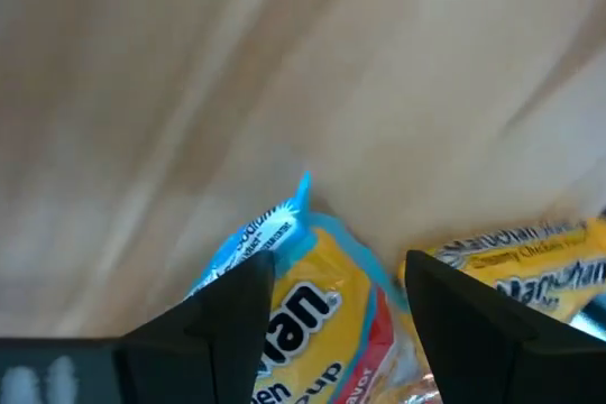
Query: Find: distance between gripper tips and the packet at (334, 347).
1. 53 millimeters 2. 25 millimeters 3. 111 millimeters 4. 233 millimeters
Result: 2.
